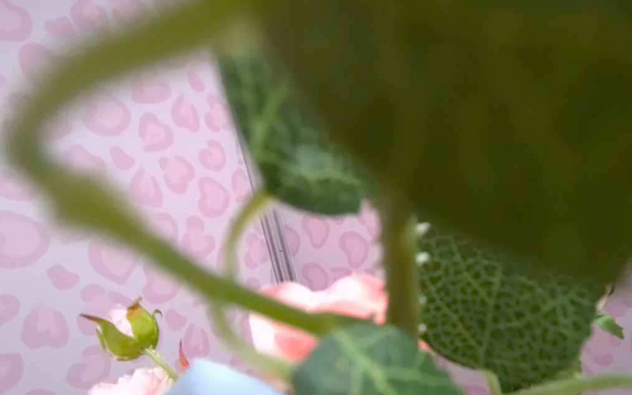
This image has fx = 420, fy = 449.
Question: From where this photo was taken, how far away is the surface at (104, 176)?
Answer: 0.762 metres.

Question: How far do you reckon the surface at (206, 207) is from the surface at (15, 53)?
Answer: 0.320 metres.

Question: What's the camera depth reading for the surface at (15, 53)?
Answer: 0.718 metres.

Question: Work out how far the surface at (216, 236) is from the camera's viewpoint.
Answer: 0.875 metres.

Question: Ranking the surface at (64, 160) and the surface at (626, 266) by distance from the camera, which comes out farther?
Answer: The surface at (64, 160).

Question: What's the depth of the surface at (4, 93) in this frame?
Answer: 0.699 metres.

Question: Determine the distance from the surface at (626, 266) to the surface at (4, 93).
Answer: 0.794 metres.

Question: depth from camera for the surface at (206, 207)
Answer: 0.870 metres.

